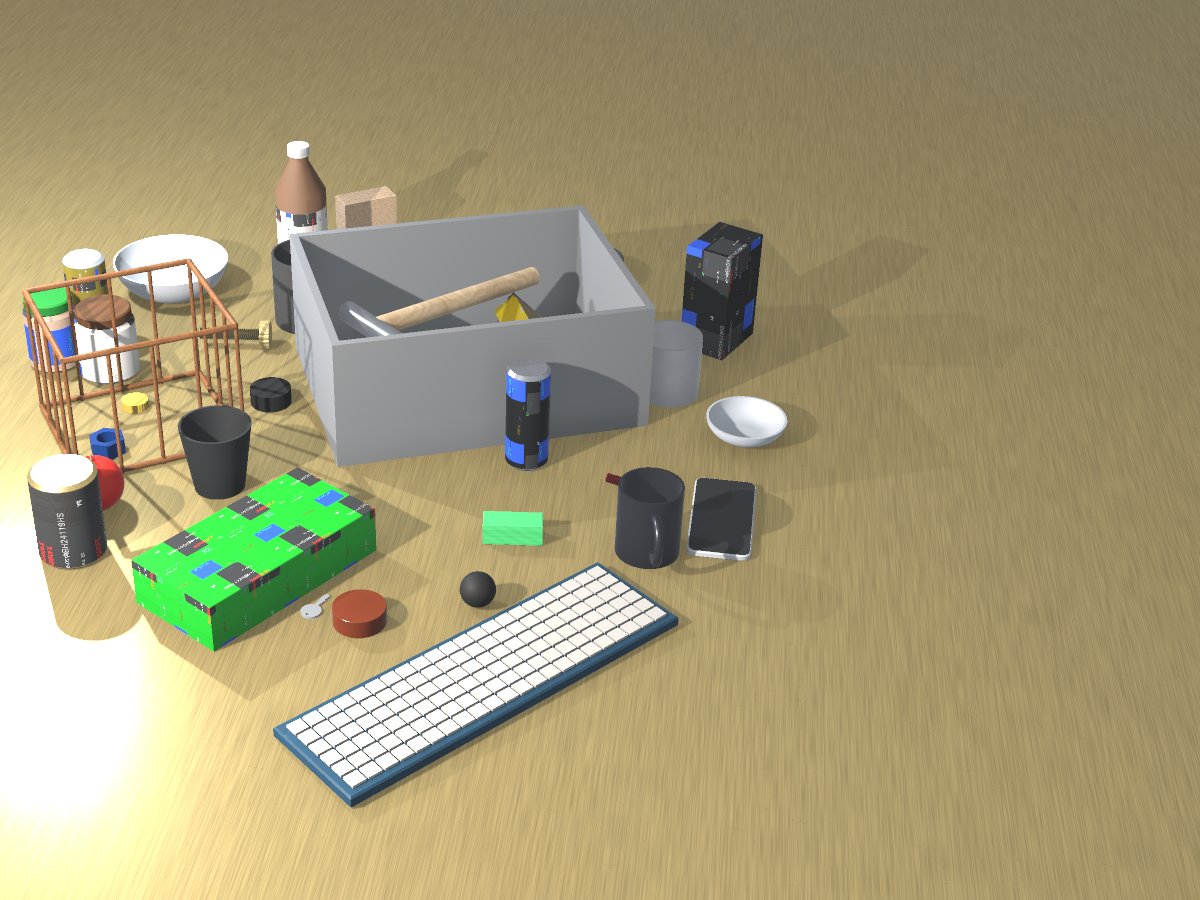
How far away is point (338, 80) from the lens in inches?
126.43

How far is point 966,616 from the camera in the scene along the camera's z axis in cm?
197.4

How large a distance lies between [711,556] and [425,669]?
1.268 feet

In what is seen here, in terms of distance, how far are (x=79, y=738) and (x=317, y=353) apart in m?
0.630

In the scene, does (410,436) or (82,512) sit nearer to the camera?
(82,512)

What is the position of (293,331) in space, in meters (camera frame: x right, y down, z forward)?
(-0.419, -0.162, 2.433)

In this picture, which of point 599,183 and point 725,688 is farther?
point 599,183

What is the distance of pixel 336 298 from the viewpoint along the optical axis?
2.372 m

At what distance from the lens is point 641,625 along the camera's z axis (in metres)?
1.909

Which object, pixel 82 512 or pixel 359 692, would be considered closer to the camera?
pixel 359 692

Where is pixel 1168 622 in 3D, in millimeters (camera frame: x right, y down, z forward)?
(633, 192, 1981)

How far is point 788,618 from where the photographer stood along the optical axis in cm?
195.7

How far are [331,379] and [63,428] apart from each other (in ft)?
1.065

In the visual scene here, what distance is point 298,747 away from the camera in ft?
5.680

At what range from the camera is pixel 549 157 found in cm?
296.7

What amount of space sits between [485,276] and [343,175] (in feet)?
1.828

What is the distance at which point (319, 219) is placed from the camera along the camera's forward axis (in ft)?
8.109
